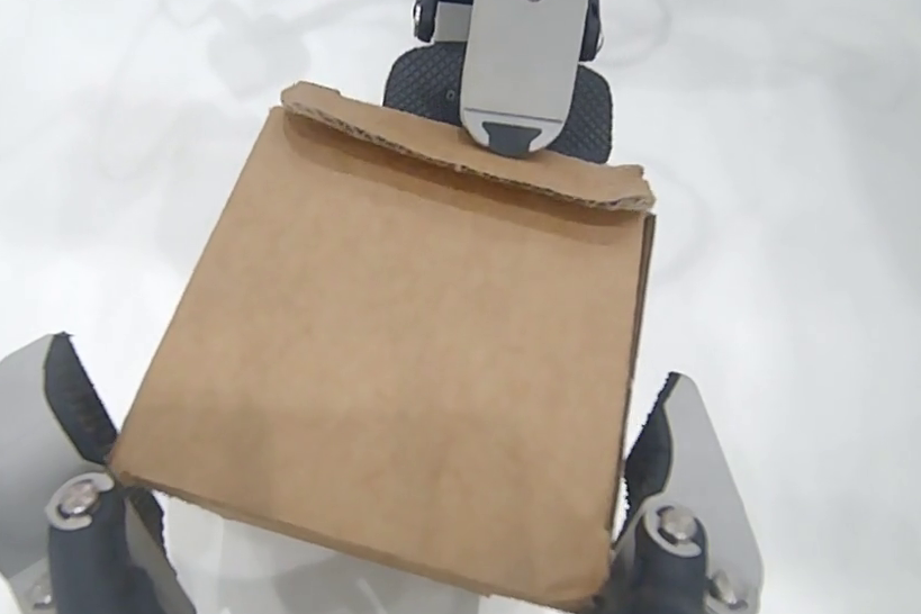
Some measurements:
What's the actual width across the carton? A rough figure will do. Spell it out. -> Eight centimetres
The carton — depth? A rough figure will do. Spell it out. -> Nine centimetres
